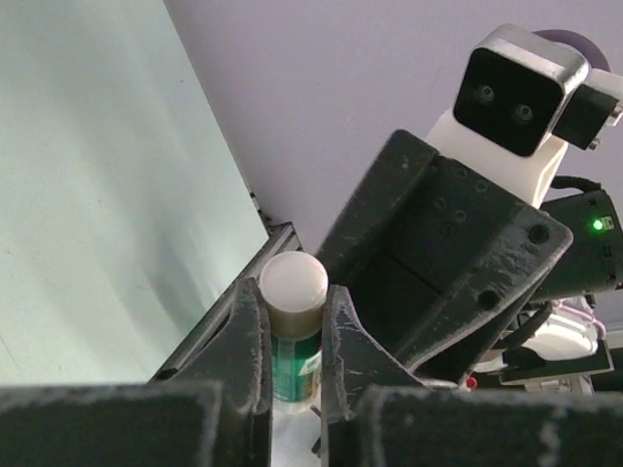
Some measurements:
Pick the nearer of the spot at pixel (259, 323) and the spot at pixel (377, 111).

spot at pixel (259, 323)

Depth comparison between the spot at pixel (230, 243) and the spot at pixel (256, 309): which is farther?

spot at pixel (230, 243)

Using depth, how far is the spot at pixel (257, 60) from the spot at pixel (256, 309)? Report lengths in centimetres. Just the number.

69.0

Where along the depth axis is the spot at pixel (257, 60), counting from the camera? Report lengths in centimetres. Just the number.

74.4

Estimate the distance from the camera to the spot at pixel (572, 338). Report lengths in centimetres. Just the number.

43.8

